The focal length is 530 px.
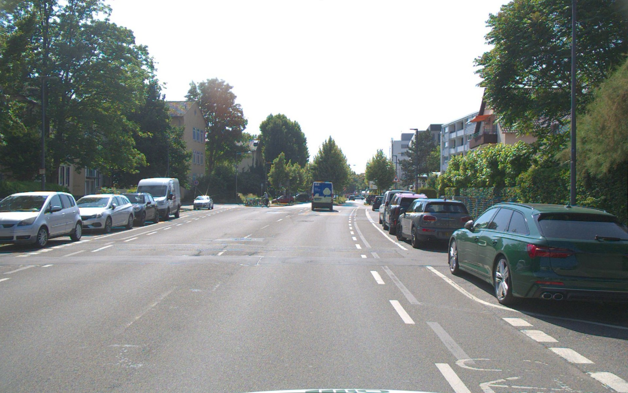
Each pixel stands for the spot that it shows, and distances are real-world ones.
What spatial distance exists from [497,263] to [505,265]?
429mm

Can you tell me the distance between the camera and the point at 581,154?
14192 millimetres

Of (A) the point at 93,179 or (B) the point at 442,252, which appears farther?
(A) the point at 93,179

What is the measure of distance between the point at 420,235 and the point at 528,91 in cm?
846

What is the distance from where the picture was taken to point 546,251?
696 centimetres

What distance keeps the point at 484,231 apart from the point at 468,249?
876 millimetres

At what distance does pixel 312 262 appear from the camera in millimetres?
11408

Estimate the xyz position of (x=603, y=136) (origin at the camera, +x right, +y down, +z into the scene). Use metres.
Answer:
(5.97, -1.13, 11.10)

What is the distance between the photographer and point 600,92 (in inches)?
422

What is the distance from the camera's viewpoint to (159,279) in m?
9.13

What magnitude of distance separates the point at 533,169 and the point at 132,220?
16.9 metres

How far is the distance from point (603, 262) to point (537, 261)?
2.65 feet

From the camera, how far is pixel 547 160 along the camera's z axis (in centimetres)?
2056

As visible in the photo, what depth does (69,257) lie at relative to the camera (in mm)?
12270

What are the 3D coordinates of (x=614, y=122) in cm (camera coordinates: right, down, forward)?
(593, -135, 1060)

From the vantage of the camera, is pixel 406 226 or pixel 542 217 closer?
pixel 542 217

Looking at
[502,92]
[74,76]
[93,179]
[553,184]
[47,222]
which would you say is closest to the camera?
[47,222]

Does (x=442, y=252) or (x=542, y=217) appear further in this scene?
(x=442, y=252)

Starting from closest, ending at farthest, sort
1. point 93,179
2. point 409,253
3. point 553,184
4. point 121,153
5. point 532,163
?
point 409,253 → point 553,184 → point 532,163 → point 121,153 → point 93,179

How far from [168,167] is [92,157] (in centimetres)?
1227

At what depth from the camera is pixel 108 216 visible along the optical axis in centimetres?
2059

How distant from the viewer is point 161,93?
5619 centimetres

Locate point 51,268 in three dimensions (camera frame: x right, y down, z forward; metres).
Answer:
(-5.34, 1.43, 10.53)
